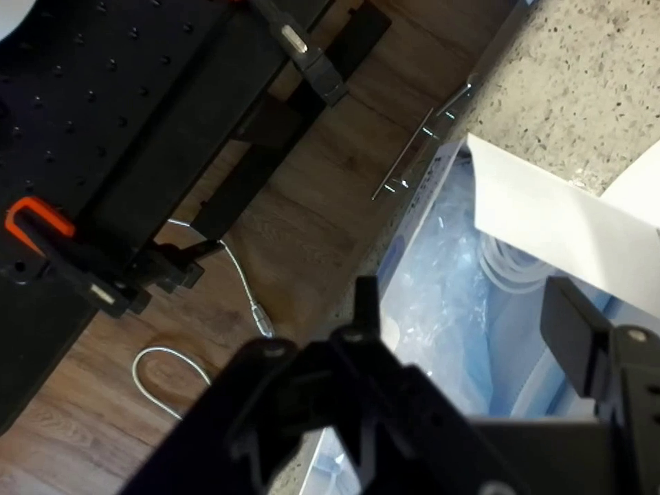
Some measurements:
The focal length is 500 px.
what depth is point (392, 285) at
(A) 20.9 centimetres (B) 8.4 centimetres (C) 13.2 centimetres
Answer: A
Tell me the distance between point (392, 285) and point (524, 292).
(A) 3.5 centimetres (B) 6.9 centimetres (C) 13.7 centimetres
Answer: B
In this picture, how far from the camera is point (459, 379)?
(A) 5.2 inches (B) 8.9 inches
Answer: B
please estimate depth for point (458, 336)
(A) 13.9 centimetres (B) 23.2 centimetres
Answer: B
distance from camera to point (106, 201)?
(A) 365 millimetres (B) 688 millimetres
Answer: A
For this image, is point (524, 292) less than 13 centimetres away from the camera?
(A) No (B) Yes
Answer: A
